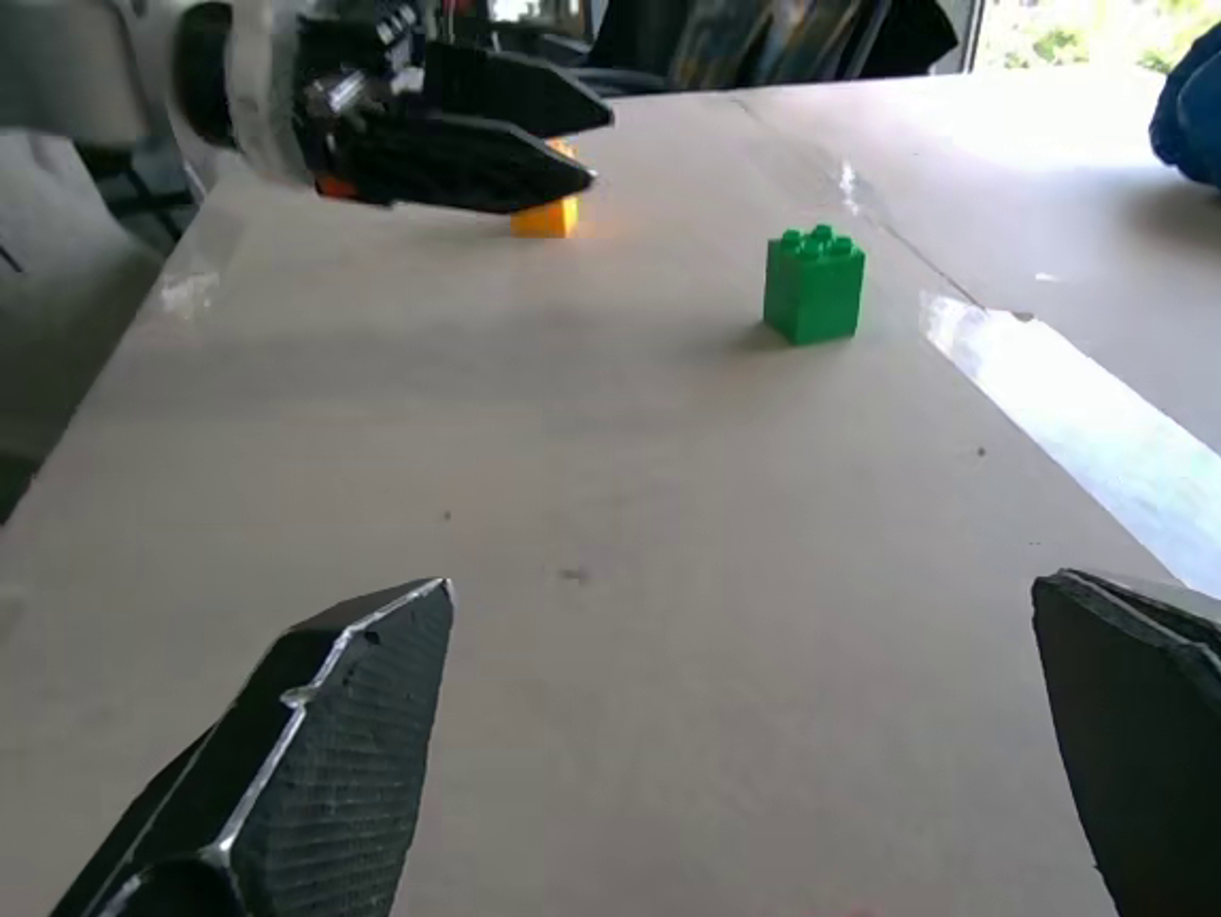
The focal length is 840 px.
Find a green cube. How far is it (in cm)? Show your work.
Position in the image: (815, 271)
Edges: (811, 342), (817, 225)
Apparent span = √((817 − 811)² + (342 − 225)²) = 117 px
Physical span ≈ 4.7 cm
Distance = focal length × physical span / apparent span = 840 × 4.7 / 117 = 33.7 cm
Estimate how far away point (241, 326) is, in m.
0.387
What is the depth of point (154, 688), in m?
0.222
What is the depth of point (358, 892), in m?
0.074
